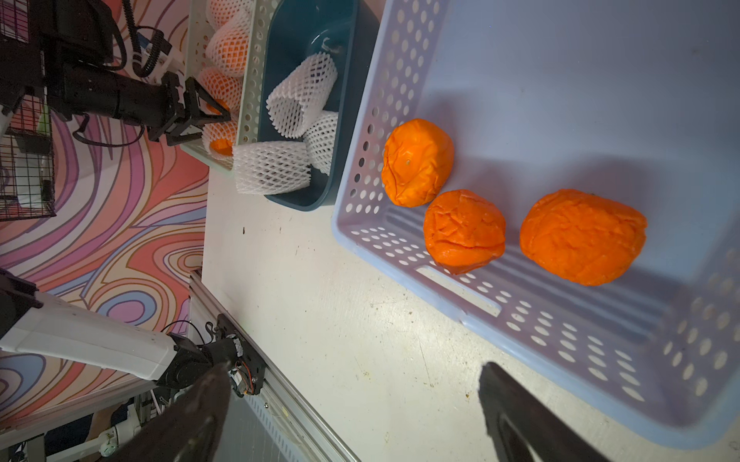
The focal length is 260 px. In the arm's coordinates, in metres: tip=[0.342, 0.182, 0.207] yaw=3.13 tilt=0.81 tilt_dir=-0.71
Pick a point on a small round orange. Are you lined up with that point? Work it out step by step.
Small round orange: at (463, 222)
Spot straight below the gripper: (458, 311)
Offset right in the picture ≈ -0.003 m
Offset up in the picture ≈ 0.060 m
Picture right, in the arm's axes = (cos(yaw), sin(yaw)) = (cos(3.13), sin(3.13)) = (-1.000, 0.012)
Picture up, in the arm's axes = (-sin(yaw), cos(yaw)) = (-0.012, -1.000)
Move = offset right * picture right + offset up * picture up = -0.003 * (-1.000, 0.012) + 0.060 * (-0.012, -1.000) = (0.002, -0.060) m
New position = tip + move = (0.342, 0.182) + (0.002, -0.060) = (0.344, 0.122) m
Distance to move = sqrt(0.002^2 + (-0.060)^2) = 0.060 m
Lined up (within 0.02 m)? 0.060 >= 0.02, so no
